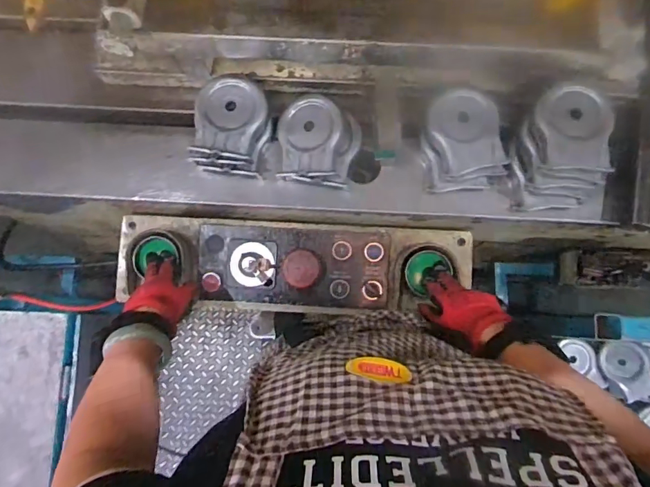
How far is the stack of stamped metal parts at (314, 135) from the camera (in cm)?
66.5
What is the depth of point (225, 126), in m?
0.630
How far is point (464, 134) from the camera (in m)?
0.622
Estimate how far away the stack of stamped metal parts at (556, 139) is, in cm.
63.2
